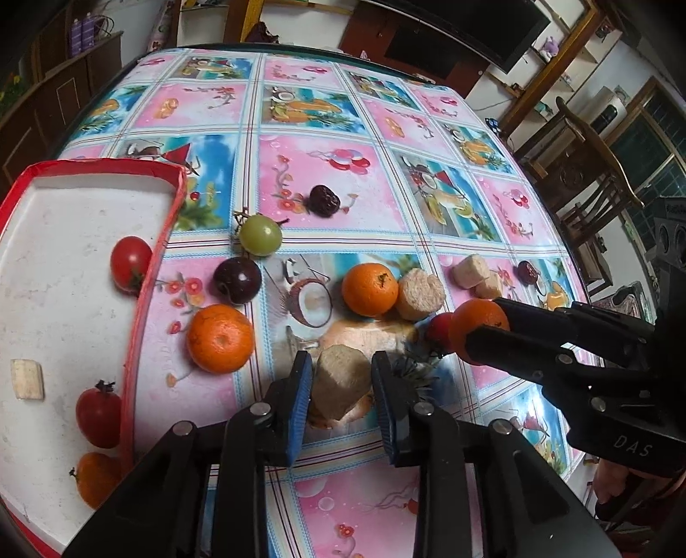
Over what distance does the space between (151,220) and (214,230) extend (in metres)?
0.05

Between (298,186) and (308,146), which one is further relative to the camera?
(308,146)

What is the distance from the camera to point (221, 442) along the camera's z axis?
0.06 meters

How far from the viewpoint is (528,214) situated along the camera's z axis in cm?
32.4

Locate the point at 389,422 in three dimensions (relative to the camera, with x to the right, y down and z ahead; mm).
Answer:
(15, 41, 73)

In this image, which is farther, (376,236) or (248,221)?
(376,236)

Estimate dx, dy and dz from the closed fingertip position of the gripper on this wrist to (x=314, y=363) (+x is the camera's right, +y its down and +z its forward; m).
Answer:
(-0.015, 0.008, 0.020)

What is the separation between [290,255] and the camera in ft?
0.58

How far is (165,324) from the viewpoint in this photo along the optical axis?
131 mm

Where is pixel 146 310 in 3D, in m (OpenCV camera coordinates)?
(-0.110, 0.011, 0.120)

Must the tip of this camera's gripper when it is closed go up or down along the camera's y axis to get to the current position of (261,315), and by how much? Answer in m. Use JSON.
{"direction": "up", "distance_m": 0.020}

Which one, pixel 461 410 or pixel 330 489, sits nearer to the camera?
pixel 330 489

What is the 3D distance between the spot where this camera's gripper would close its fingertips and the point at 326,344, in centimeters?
3.0

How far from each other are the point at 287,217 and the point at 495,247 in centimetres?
23.0

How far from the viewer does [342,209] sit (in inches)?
8.22

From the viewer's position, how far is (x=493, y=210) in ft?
0.99

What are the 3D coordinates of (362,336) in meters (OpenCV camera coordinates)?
(0.014, 0.030, 0.169)

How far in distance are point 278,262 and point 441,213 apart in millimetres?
177

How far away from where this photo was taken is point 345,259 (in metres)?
0.19

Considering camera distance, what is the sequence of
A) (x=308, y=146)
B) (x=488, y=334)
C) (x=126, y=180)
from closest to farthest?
(x=488, y=334), (x=126, y=180), (x=308, y=146)

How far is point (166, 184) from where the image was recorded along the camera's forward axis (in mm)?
155

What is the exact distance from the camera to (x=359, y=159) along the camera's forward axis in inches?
9.72

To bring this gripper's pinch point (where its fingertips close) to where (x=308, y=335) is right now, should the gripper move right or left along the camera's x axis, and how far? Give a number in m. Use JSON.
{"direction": "left", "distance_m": 0.019}

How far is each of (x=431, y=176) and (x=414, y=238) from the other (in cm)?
11.5

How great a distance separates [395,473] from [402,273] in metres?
0.14

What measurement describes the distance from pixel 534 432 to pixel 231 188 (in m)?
0.35

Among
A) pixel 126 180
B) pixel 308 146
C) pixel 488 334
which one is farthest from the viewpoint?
pixel 308 146
